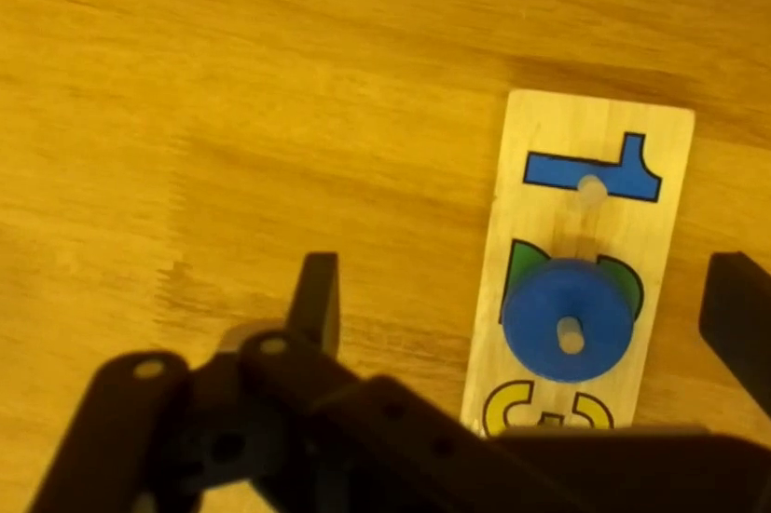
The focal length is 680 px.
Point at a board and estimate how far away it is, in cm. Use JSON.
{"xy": [577, 241], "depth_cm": 21.1}
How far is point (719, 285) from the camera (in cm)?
15.4
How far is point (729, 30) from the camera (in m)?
0.194
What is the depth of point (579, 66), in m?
0.203
